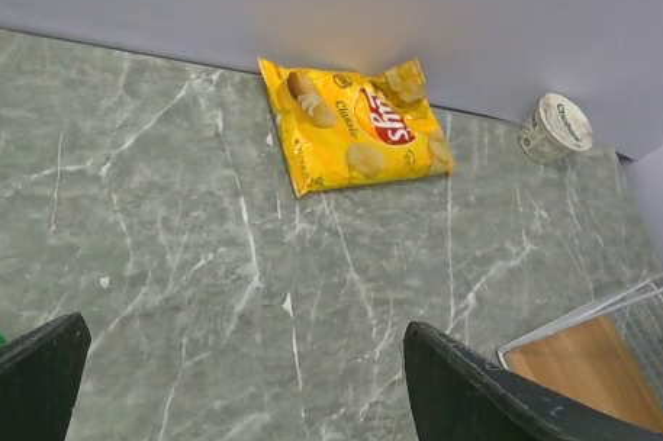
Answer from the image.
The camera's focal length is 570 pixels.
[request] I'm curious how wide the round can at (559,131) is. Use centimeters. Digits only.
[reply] 8.3
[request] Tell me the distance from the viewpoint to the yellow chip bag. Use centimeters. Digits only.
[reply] 66.0
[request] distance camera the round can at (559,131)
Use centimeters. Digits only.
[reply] 76.7
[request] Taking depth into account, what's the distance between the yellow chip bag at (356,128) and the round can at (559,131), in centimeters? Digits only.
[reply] 31.4
